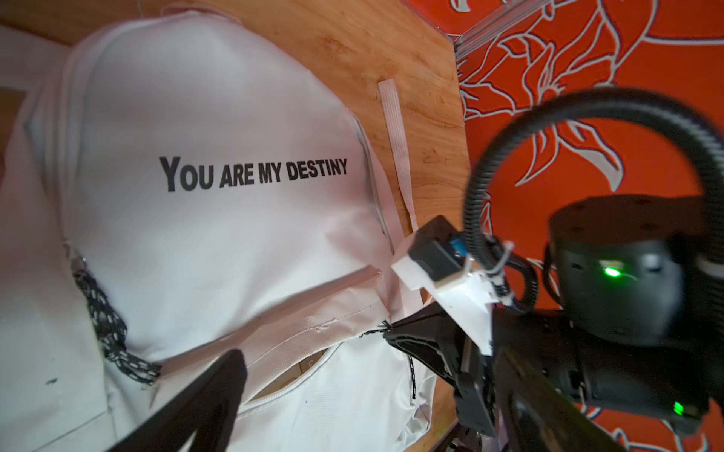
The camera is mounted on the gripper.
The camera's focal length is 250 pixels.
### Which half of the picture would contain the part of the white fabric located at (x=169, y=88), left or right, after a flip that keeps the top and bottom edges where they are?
right

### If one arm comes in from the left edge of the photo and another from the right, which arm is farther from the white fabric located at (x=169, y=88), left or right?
right

